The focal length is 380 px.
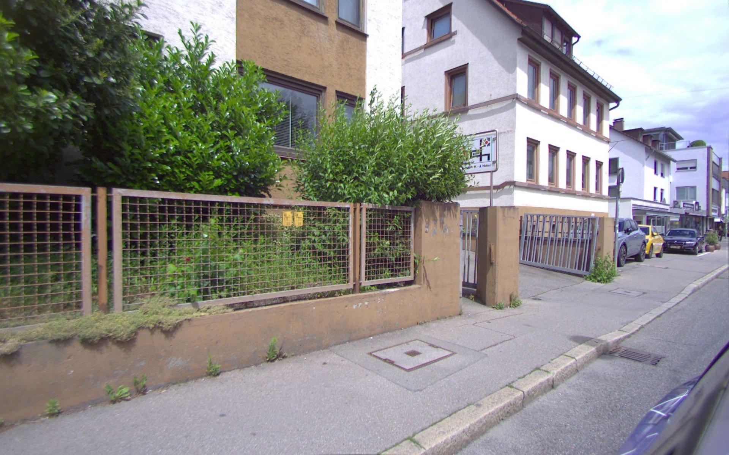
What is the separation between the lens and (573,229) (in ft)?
34.3

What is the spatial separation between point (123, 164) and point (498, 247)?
5.36 metres

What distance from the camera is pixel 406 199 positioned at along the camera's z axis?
5.43m

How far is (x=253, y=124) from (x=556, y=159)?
14.4m

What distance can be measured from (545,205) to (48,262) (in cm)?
1459

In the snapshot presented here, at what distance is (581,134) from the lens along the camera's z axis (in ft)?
54.7

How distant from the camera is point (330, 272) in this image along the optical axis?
5045mm

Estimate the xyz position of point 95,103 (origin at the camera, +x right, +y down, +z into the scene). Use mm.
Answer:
(-2239, -978, 3199)

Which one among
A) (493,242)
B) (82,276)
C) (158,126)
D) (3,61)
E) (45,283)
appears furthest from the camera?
(493,242)

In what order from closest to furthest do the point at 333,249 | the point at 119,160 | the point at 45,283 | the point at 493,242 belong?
the point at 45,283, the point at 119,160, the point at 333,249, the point at 493,242

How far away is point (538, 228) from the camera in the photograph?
45.4 ft

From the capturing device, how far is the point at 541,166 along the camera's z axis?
1409 centimetres

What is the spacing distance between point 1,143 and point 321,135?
3154 mm

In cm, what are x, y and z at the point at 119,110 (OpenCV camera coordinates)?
(-223, -101, 350)

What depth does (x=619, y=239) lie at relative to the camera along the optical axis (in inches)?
403

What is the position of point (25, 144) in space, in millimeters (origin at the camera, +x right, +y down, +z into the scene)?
(-2600, -590, 2935)

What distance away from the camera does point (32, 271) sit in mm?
2993

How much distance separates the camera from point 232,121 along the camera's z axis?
14.7 feet

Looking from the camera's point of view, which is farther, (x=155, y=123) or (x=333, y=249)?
(x=333, y=249)

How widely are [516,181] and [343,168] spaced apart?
31.4 feet

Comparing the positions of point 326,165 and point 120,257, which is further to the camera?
point 326,165

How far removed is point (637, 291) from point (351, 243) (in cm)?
759

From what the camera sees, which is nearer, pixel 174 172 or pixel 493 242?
pixel 174 172
